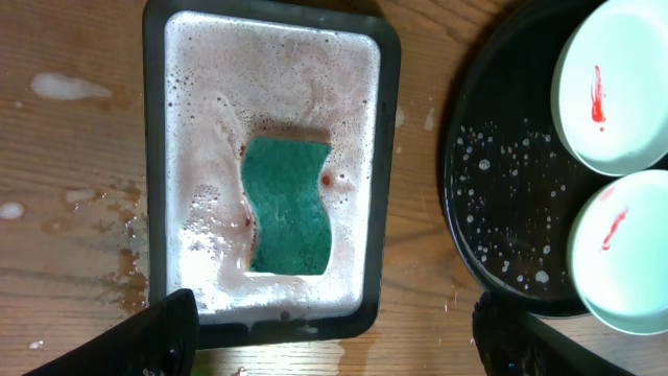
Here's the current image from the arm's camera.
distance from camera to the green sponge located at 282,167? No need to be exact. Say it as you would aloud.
twenty-seven centimetres
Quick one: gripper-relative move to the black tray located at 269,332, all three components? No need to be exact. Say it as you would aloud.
six centimetres left, then seventeen centimetres down, then fourteen centimetres forward
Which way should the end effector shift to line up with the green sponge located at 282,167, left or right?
left
